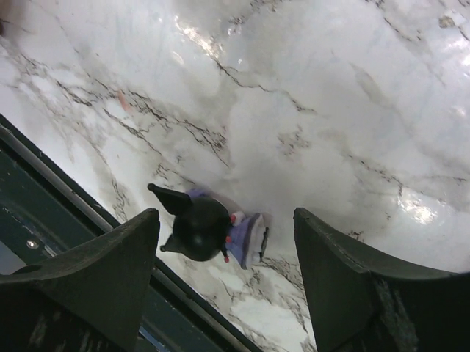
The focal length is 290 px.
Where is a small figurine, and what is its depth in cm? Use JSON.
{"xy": [206, 230], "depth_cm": 15.0}
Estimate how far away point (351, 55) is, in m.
0.118
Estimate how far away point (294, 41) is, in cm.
12.4
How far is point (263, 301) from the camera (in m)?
0.195
